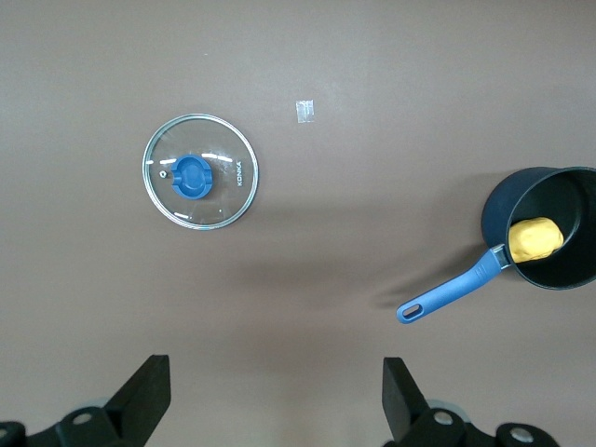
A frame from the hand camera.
### Counting sideways only, which of the blue knob or the yellow potato sits farther from the left side of the frame?
the yellow potato

### Which way should the yellow potato be pushed to move it toward the nearest side edge of the photo, left or right?
right

### Pushing the blue knob from its right side in the image, would it travel toward the edge or the middle of the photo?
the edge

